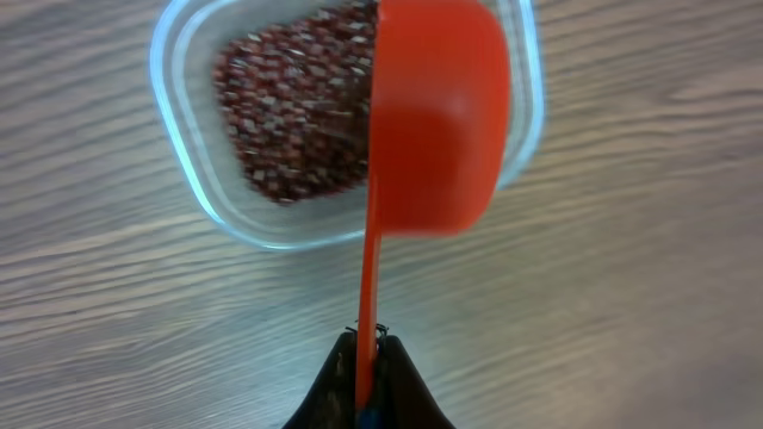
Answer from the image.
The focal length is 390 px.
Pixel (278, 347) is 0 mm above the table.
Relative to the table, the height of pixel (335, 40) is 29 mm.
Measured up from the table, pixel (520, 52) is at 68 mm.
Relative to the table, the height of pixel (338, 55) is 29 mm.
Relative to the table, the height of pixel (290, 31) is 27 mm.
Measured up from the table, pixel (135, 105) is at 0 mm.
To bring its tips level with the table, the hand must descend 155 mm.
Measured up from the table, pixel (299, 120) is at 29 mm.
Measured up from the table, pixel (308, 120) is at 29 mm.
